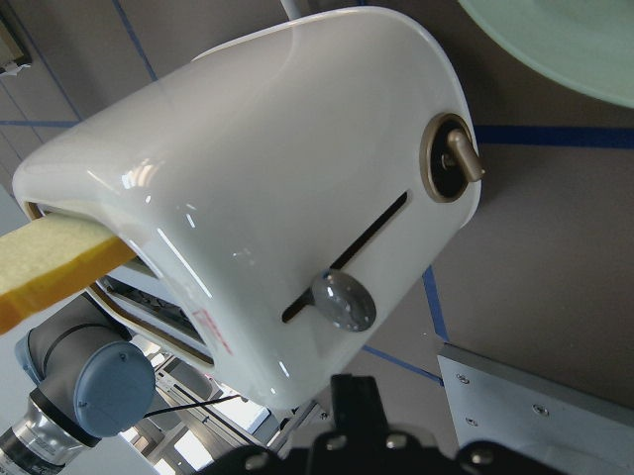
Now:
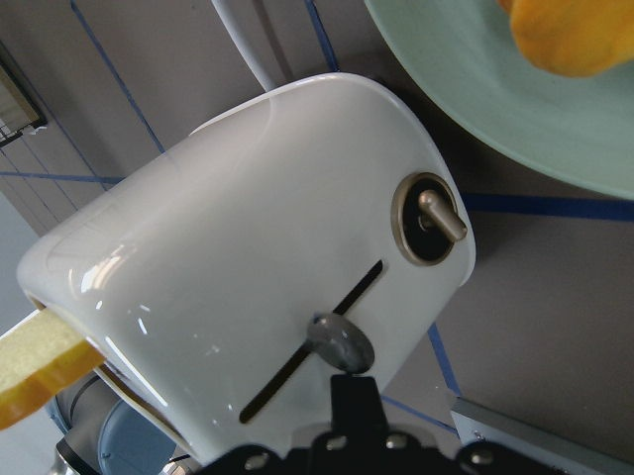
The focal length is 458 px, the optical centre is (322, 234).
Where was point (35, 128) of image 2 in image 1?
[18, 65]
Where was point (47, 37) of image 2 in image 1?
out of view
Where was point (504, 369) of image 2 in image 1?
[496, 310]
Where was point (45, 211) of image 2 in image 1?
[17, 162]
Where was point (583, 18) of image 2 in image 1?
out of view
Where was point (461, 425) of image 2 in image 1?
[446, 370]
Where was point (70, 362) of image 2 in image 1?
[89, 259]
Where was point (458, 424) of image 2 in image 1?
[443, 369]
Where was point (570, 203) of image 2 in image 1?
[583, 132]
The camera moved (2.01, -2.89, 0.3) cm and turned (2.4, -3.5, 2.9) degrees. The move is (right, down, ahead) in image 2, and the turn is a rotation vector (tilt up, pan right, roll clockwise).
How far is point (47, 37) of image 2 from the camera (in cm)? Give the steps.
In image 1: out of view, so can't triangulate
Depth ≈ 42.8 cm
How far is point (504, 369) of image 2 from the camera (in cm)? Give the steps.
In image 1: (496, 310)
Lens distortion: small
Without the rotation = (496, 310) rotated by (-2.4, 3.5, -2.9) degrees = (535, 322)
Disparity in y = 322 - 369 = -47 px
Pixels from centre = 322 - 234 = 88 px
Depth = (focal length * move down - pixels from centre * move ahead) / disparity = (458 * (-2.89) - 88 * 0.3) / (-47) = (-1323.62 - 26.4) / (-47) = -1350.02 / (-47) = 28.7 cm
